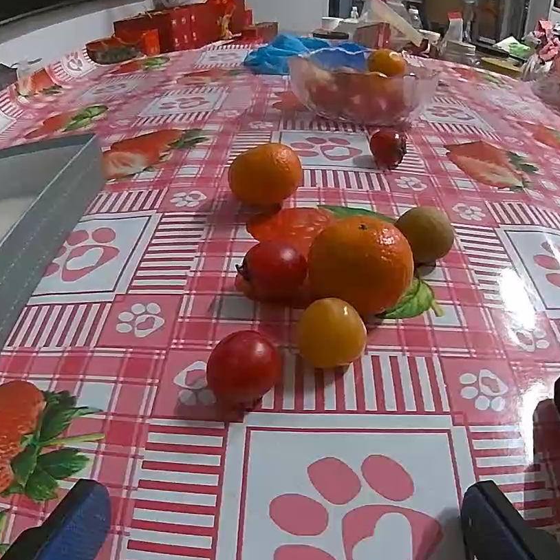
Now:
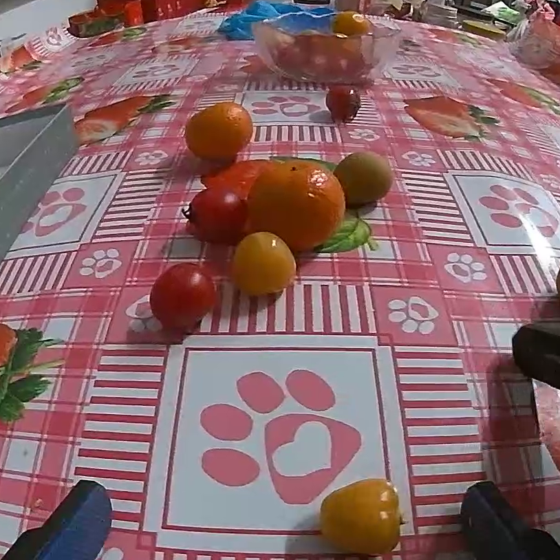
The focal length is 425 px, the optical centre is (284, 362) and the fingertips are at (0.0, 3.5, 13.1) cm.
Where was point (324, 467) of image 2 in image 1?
out of view
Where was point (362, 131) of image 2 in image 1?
[408, 179]
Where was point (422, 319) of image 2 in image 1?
[493, 395]
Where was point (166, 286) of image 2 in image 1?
[226, 356]
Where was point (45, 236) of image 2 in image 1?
[74, 281]
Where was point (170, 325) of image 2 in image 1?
[229, 400]
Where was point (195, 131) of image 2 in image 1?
[243, 174]
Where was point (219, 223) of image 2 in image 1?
[275, 281]
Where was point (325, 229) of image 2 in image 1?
[394, 294]
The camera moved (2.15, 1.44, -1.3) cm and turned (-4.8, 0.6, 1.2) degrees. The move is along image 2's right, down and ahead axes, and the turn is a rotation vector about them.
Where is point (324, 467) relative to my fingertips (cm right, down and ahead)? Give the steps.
Match in image 1: out of view, so can't triangulate
Depth by eye ≈ 12.1 cm
Right of the camera = (x - centre x) * depth / focal length = (324 - 284) * 12.1 / 425 = 1.1 cm
Down from the camera = (y - centre y) * depth / focal length = (467 - 362) * 12.1 / 425 = 3.0 cm
Offset = (right, down, depth) - fingertips = (1.1, 3.0, 12.1) - (0.0, 3.5, 13.1) = (1.1, -0.5, -1.0) cm
Between the fingers? yes
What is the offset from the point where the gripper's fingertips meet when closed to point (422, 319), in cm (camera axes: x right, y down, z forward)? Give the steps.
Match in image 1: (493, 395)
Lens distortion: too large to triangulate
Depth by eye ≈ 15.2 cm
Right of the camera ≈ 5.1 cm
Down from the camera ≈ -1.6 cm
Offset = (right, down, depth) - fingertips = (5.1, -1.6, 15.2) - (0.0, 3.5, 13.1) = (5.1, -5.1, 2.1) cm
Between the fingers? no
